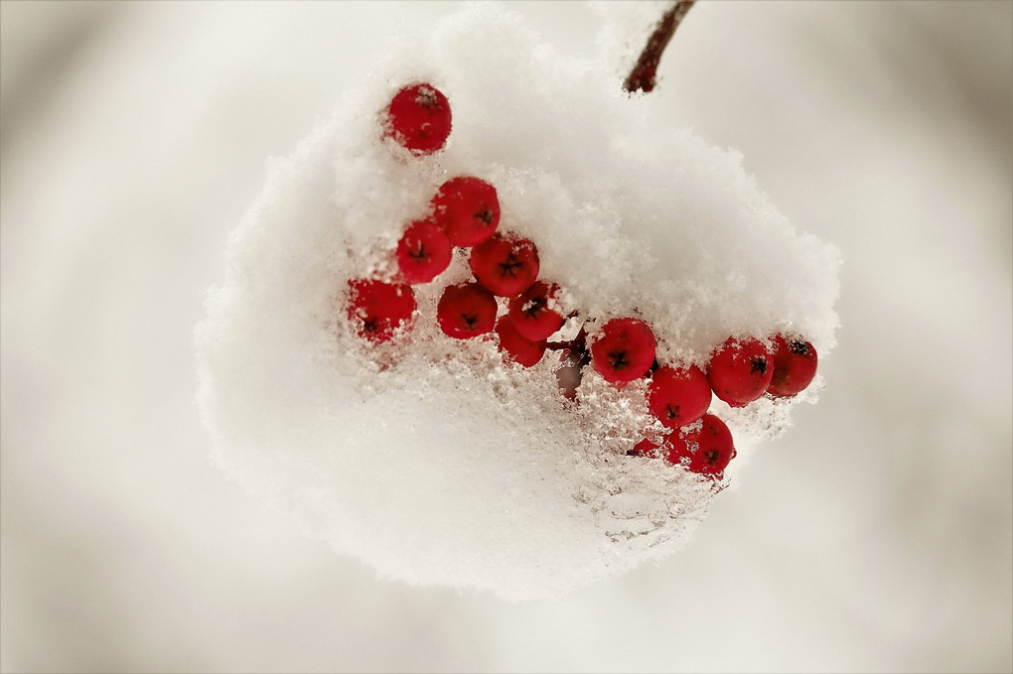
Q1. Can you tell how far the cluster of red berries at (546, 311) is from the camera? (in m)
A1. Approximately 0.092 m.

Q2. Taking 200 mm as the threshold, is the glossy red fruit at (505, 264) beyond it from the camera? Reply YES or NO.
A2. NO

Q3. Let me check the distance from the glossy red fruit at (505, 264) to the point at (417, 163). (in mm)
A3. About 17 mm apart.

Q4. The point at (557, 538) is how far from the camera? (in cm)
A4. Around 11.0 cm.

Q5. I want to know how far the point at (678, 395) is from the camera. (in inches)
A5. It's 3.7 in away.

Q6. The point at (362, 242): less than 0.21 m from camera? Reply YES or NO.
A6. YES

